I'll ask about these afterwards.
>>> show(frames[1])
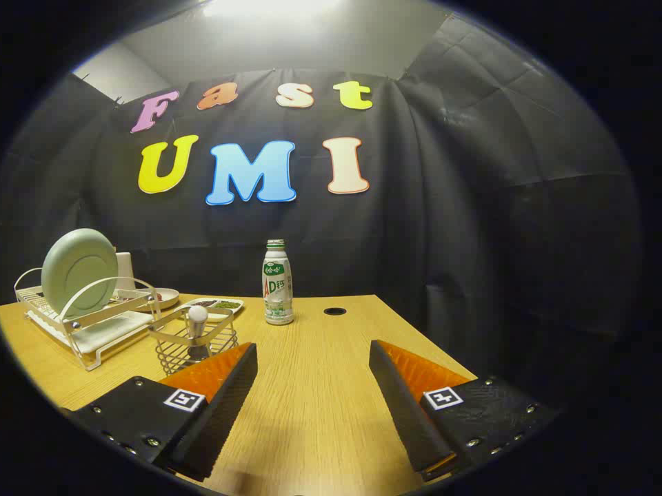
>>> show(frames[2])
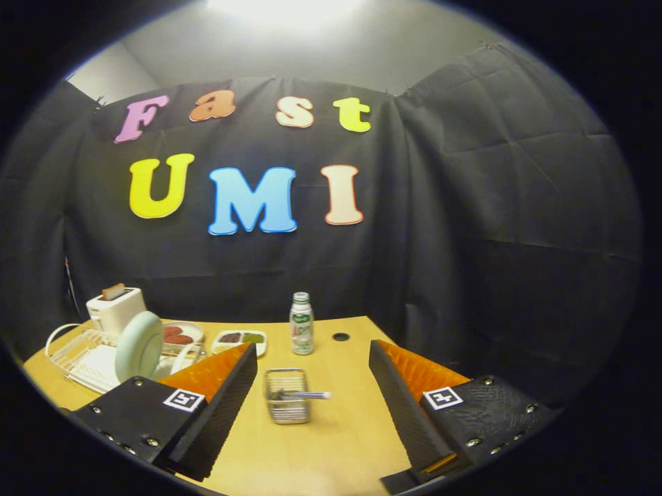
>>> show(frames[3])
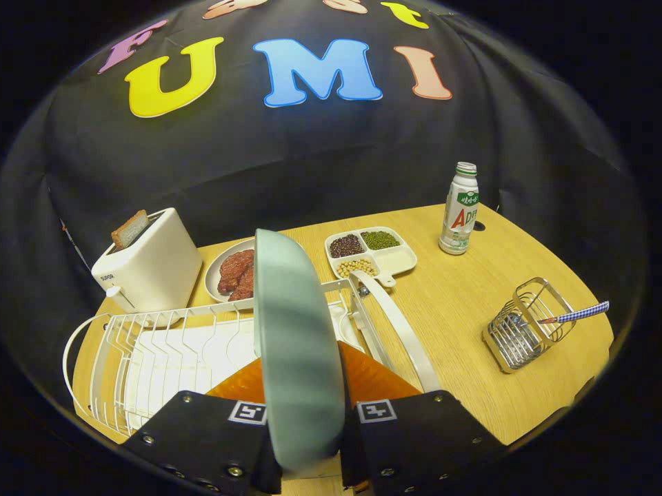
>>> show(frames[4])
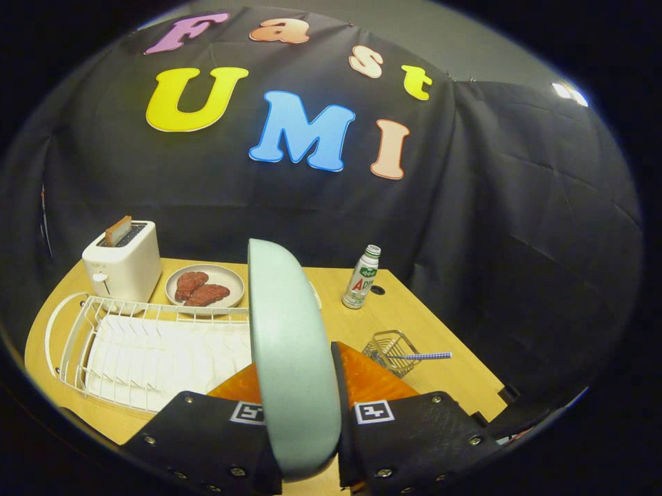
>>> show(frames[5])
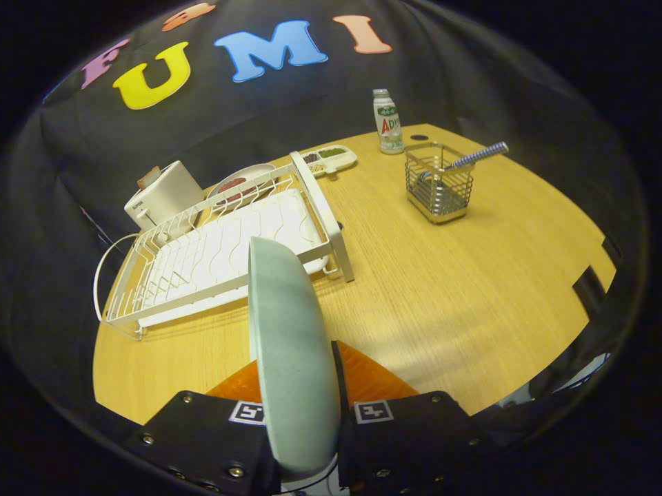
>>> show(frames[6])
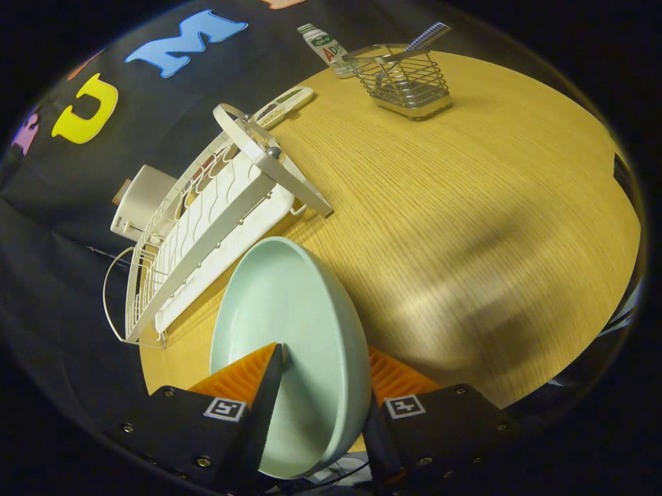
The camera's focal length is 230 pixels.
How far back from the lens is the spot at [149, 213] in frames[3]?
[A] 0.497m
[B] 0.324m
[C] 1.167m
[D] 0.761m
[A]
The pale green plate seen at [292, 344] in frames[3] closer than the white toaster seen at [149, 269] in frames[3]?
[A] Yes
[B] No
[A]
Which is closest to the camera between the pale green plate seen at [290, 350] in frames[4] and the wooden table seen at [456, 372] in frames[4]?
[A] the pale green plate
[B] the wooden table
[A]
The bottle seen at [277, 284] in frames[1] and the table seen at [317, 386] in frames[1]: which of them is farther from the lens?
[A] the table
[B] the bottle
[B]
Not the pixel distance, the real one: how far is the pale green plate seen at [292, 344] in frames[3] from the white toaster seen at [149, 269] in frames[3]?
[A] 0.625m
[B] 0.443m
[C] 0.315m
[C]
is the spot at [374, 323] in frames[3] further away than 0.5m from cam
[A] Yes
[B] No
[B]
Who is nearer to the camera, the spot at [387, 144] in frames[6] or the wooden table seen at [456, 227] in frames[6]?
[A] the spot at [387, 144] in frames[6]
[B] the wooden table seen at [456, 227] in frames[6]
[B]
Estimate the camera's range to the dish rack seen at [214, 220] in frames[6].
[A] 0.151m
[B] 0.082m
[A]
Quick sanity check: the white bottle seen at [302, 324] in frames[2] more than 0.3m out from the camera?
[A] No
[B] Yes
[B]
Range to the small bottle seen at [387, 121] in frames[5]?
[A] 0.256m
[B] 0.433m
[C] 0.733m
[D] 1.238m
[B]
